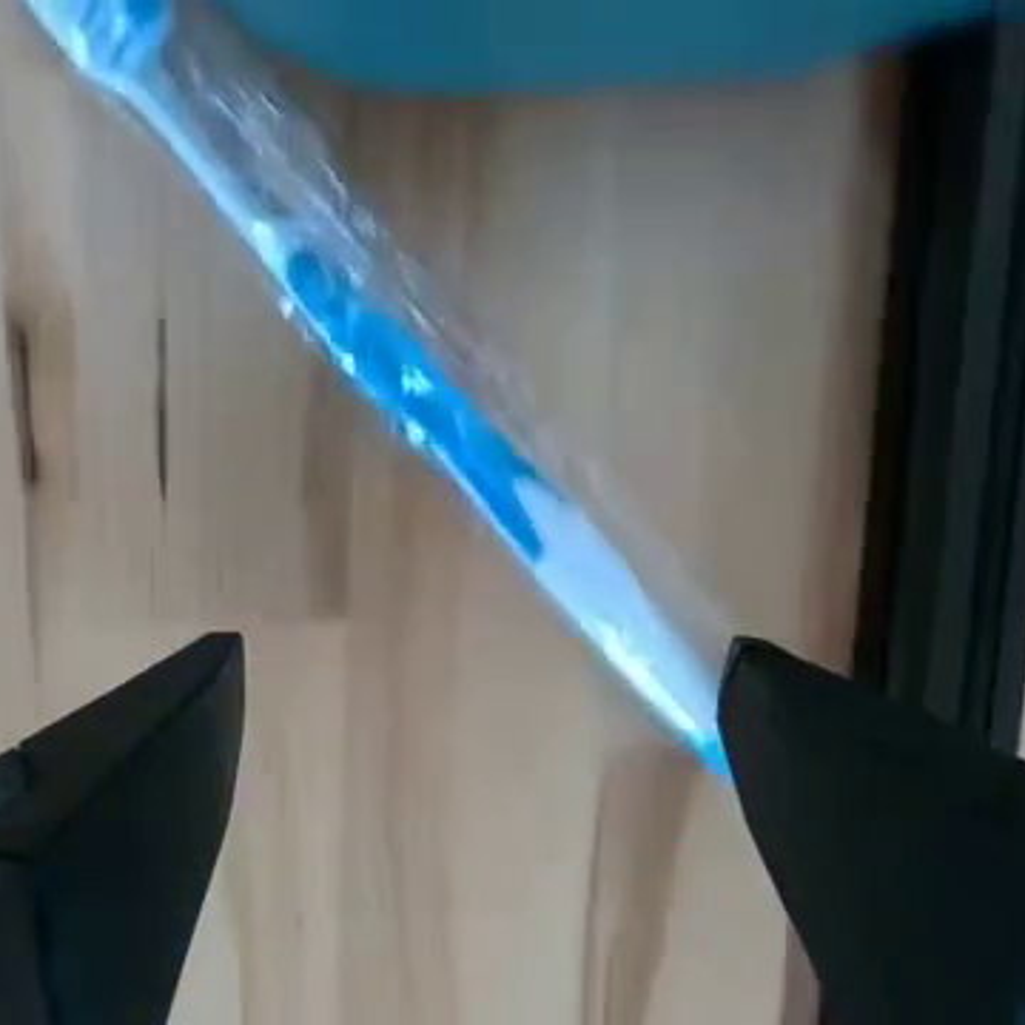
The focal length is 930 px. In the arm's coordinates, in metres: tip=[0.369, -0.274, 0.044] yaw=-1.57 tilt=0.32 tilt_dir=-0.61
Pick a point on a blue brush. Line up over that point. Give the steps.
Blue brush: pixel (442, 428)
Spot straight below the gripper: (406, 596)
Error right in the picture ≈ 0.005 m
Error up in the picture ≈ 0.028 m
Picture right, in the arm's axes = (cos(yaw), sin(yaw)) = (cos(-1.57), sin(-1.57)) = (0.001, -1.000)
Picture up, in the arm's axes = (-sin(yaw), cos(yaw)) = (1.000, 0.001)
Move = error right · picture right + error up · picture up = 0.005 · (0.001, -1.000) + 0.028 · (1.000, 0.001) = (0.028, -0.005) m
Target = tip + move = (0.369, -0.274) + (0.028, -0.005) = (0.397, -0.279) m
Length of the move = √(0.028² + (-0.005)²) = 0.028 m
Lined up before the move (within 0.02 m)? 0.028 ≥ 0.02, so no
